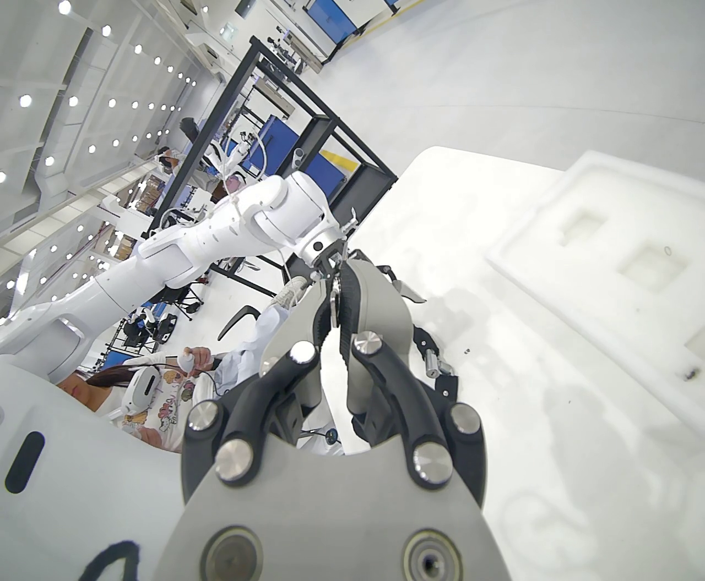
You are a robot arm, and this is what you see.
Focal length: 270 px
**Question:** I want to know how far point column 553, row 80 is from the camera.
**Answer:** 1.23 meters

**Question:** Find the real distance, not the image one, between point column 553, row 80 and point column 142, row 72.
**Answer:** 6.93 meters

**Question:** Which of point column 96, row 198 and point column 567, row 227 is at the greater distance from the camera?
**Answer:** point column 96, row 198

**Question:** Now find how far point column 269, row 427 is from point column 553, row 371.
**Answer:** 0.37 meters

